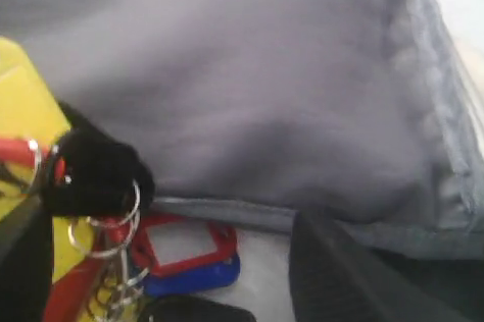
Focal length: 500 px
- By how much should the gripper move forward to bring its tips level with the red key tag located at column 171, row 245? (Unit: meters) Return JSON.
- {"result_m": 0.058}
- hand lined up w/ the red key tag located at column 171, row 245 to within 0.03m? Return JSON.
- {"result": false}
